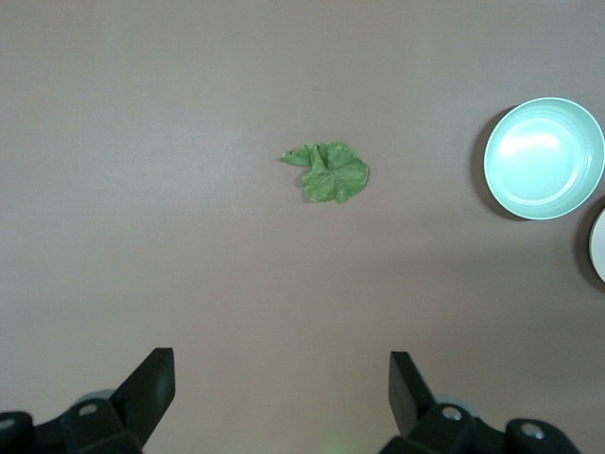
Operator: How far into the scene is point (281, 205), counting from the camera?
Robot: 64.1 centimetres
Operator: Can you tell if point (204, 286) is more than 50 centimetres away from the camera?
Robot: Yep
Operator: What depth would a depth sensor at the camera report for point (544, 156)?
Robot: 61.7 centimetres
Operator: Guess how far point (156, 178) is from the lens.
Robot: 63.7 centimetres
